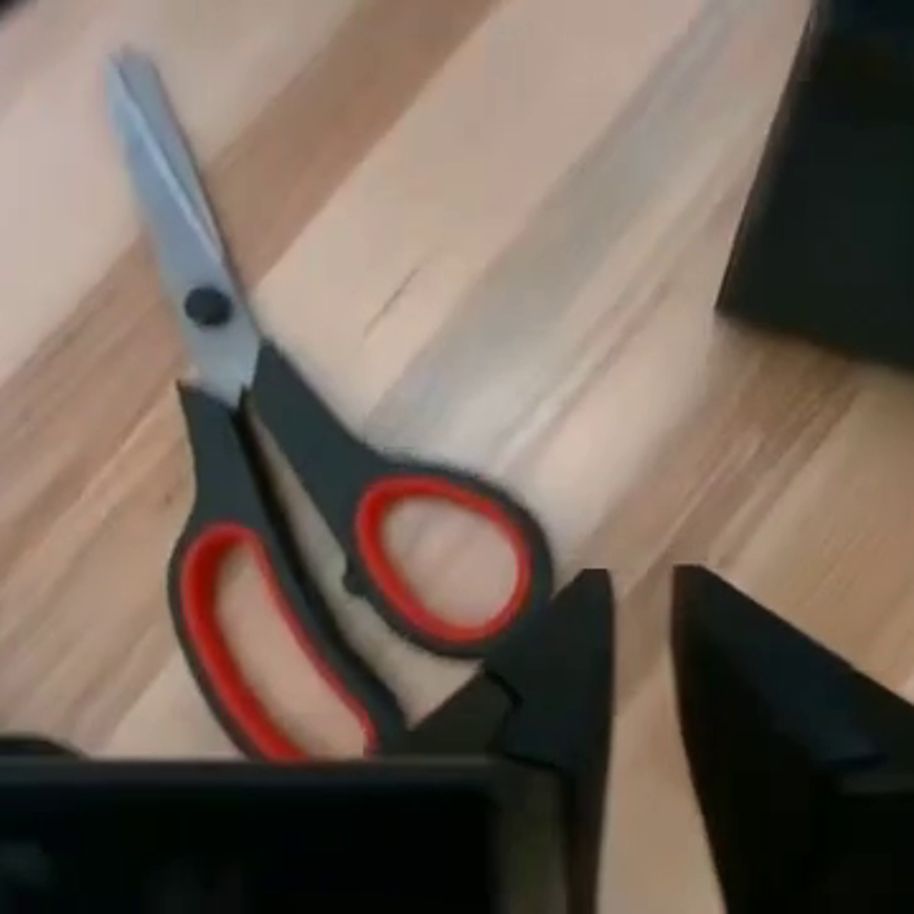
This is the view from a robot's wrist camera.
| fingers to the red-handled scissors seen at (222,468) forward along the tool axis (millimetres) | 74 |
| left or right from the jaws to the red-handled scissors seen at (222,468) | left |
